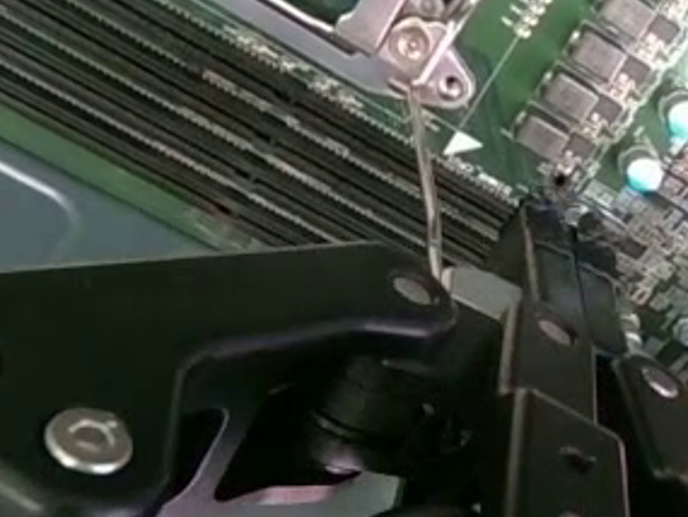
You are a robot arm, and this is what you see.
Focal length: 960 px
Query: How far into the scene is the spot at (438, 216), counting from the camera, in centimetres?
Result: 21.8
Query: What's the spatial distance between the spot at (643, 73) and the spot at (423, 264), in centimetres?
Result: 10.6
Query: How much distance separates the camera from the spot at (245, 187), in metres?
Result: 0.223
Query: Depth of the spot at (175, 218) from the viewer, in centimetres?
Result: 22.9
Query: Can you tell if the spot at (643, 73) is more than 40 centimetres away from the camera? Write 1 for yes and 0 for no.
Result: 0
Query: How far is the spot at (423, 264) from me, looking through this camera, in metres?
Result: 0.118
